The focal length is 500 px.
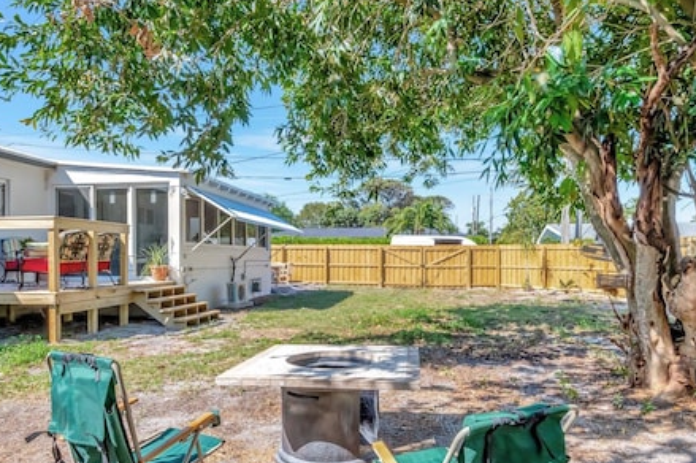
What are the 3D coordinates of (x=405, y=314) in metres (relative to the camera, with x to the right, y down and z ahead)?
(1.31, 1.91, 11.40)

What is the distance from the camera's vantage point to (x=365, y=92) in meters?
5.82

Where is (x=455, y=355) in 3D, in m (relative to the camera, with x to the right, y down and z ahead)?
(1.61, 1.86, 7.38)

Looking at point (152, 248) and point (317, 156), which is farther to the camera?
point (152, 248)

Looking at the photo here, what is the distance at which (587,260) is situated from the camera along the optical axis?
700 inches

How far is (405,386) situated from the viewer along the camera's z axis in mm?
3143

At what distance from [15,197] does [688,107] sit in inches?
497

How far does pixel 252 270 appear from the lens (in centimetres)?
1575

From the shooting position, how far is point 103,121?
4592 mm

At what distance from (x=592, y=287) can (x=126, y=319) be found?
15.4m

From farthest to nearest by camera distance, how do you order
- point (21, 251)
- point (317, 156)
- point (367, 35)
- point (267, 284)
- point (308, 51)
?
1. point (267, 284)
2. point (21, 251)
3. point (317, 156)
4. point (367, 35)
5. point (308, 51)

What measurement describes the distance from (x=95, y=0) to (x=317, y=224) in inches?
2311

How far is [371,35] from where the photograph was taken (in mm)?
5952

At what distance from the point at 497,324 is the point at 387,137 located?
464 cm

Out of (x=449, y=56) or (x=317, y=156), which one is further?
(x=317, y=156)

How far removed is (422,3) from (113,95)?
288cm

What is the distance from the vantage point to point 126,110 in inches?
159

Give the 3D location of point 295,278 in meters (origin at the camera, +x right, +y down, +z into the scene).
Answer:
(-2.27, 2.05, 21.85)

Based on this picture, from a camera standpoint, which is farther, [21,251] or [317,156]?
[21,251]

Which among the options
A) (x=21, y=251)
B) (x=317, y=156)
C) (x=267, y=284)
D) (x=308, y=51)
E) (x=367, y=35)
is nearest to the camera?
(x=308, y=51)

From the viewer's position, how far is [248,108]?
450 centimetres

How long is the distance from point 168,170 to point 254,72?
6.99 metres

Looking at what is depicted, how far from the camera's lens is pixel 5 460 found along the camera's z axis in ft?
12.4
